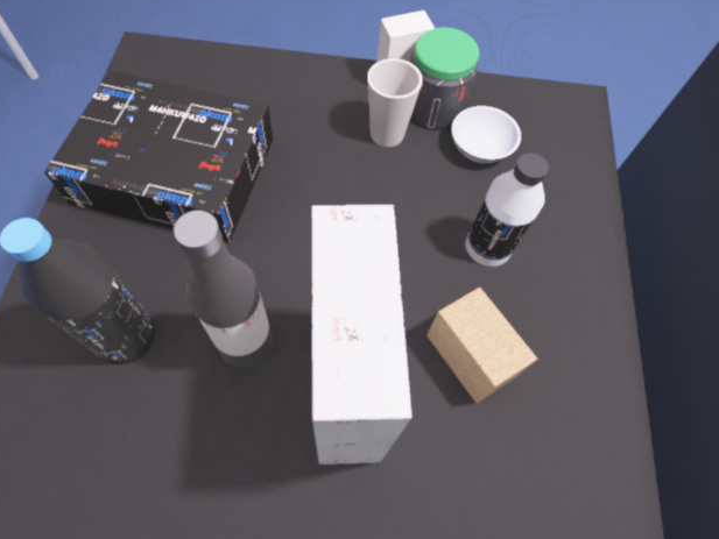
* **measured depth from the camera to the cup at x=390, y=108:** 0.63 m.
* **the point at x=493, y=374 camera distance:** 0.48 m.
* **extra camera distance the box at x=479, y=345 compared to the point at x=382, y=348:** 0.16 m.
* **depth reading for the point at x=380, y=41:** 0.71 m.
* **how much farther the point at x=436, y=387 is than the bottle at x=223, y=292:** 0.14 m.
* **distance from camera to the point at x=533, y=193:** 0.51 m.
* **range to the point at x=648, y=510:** 0.50 m.
